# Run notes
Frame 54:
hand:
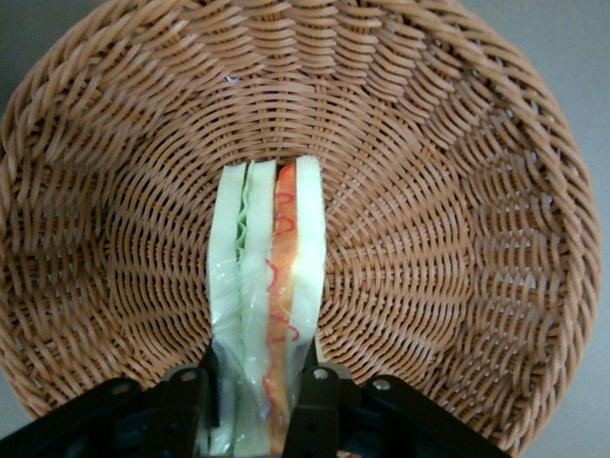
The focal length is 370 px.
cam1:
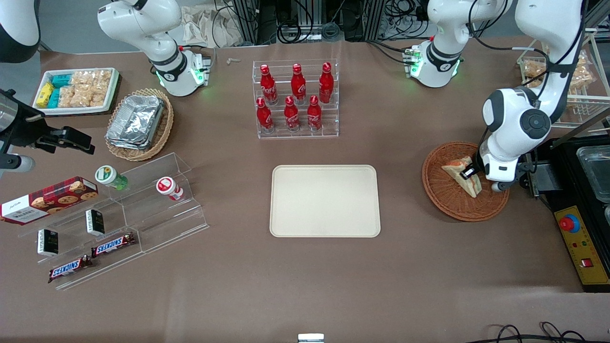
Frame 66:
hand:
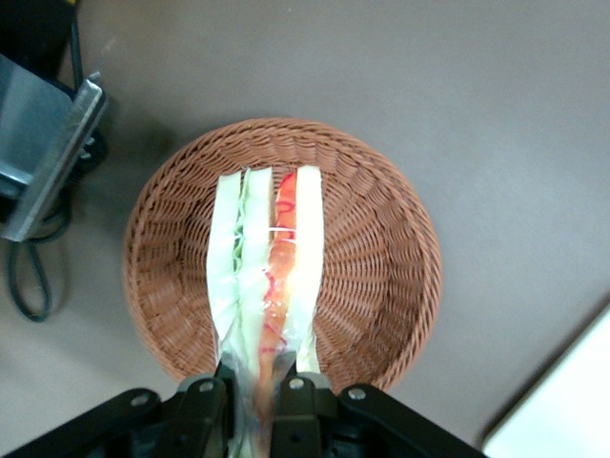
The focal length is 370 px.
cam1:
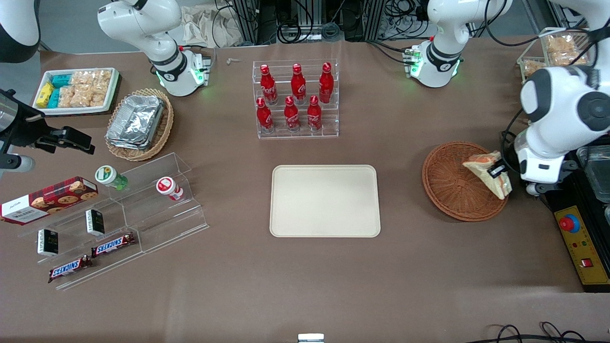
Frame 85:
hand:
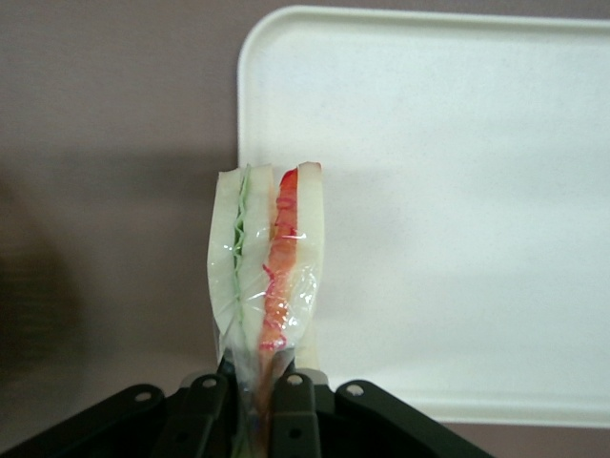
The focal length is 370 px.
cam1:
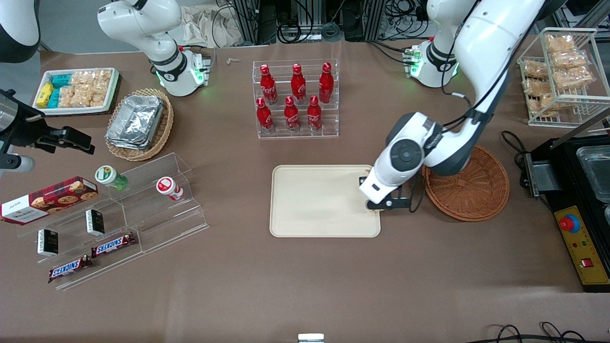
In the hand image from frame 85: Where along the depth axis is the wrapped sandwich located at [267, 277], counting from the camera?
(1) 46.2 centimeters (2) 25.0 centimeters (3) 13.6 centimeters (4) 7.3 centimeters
3
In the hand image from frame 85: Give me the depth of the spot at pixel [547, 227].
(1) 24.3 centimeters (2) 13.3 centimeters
1
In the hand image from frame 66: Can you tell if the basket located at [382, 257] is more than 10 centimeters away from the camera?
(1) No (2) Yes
2
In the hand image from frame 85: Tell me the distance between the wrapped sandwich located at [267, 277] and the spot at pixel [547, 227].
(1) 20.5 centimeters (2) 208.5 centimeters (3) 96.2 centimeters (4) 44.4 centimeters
1
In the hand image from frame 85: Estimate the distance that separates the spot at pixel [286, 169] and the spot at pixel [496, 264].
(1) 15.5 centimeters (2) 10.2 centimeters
1
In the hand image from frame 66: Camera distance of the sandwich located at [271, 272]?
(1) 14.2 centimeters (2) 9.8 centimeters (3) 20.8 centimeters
1
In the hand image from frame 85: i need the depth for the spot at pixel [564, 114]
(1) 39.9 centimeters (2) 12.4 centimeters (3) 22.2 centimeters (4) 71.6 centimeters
3
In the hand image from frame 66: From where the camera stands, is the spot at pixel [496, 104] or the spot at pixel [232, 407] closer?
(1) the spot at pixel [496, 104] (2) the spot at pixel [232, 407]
2
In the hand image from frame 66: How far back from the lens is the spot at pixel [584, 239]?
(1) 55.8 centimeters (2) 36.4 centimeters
2
